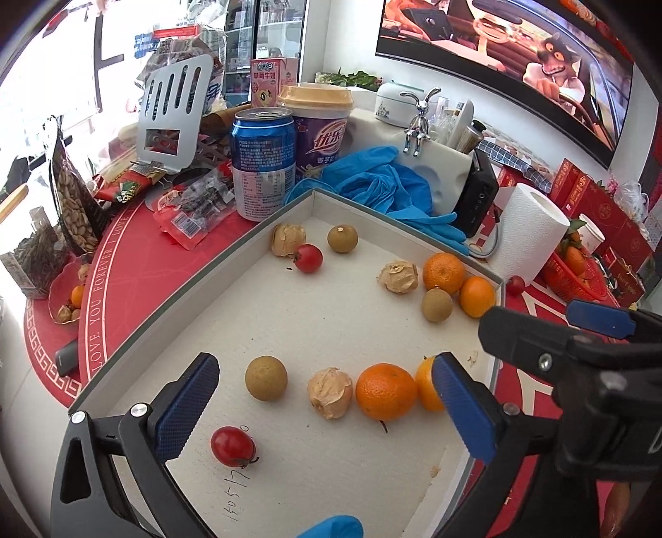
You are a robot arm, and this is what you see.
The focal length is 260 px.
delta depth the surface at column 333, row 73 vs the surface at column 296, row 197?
1228 millimetres

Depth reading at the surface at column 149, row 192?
281 millimetres

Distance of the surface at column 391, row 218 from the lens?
220 millimetres

